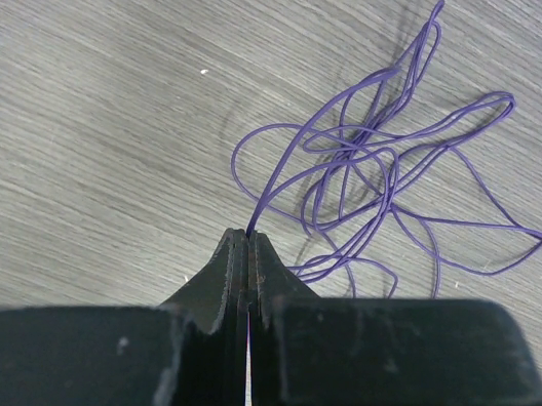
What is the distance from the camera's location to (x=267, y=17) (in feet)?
0.661

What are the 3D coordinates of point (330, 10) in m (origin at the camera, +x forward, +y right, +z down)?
(0.205, 0.030, -0.099)

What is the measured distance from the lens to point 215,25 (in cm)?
19.8

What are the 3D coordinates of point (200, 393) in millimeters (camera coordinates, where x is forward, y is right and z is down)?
(50, -9, 24)

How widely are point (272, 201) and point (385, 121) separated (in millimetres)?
77

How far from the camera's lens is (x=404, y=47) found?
0.712 feet

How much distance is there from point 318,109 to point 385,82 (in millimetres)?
40

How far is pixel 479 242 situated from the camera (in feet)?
0.842

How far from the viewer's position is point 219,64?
0.203 metres

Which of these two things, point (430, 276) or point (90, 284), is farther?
point (430, 276)

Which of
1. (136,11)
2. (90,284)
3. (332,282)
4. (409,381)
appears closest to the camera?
(409,381)

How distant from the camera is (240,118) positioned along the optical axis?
0.212 m

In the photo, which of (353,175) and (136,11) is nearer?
(136,11)

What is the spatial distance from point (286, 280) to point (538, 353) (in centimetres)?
27.8

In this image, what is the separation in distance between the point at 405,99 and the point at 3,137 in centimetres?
21.3

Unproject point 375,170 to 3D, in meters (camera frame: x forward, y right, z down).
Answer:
(0.233, 0.059, -0.019)

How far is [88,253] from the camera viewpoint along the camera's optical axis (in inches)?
8.58

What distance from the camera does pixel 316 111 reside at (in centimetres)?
21.8

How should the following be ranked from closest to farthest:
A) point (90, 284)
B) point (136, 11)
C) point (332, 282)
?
1. point (136, 11)
2. point (90, 284)
3. point (332, 282)

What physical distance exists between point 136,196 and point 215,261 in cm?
12.1

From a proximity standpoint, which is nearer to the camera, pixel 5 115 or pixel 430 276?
pixel 5 115

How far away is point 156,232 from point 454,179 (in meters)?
0.176

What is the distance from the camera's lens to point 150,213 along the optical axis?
0.218 metres
